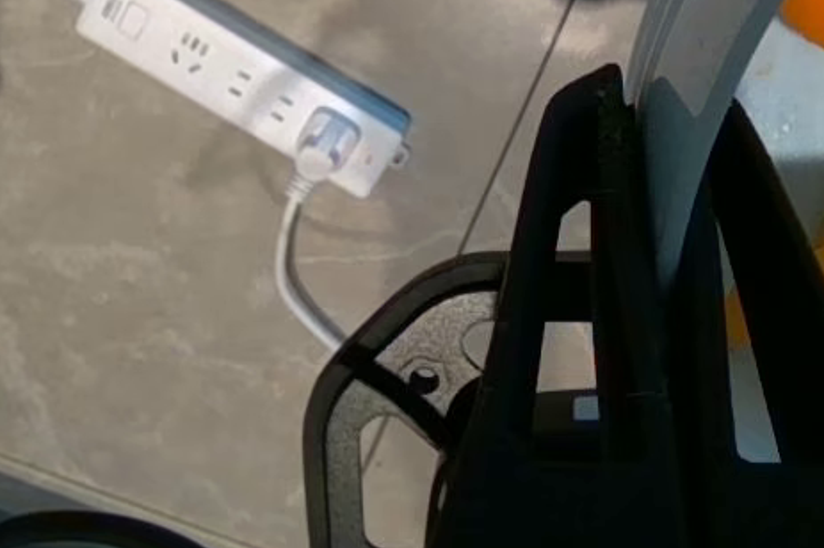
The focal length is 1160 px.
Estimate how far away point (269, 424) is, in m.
0.86
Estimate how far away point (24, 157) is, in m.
0.79
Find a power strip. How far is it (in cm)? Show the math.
Pixel: (157, 20)
Opposite edges: (219, 117), (270, 31)
Size in pixels = √((270 - 219)² + (117 - 31)²) = 100 px
Physical size ≈ 6.3 cm
Distance = focal length · physical size / size in pixels = 1160 · 6.3 / 100 = 73.1 cm
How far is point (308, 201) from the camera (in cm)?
78.9
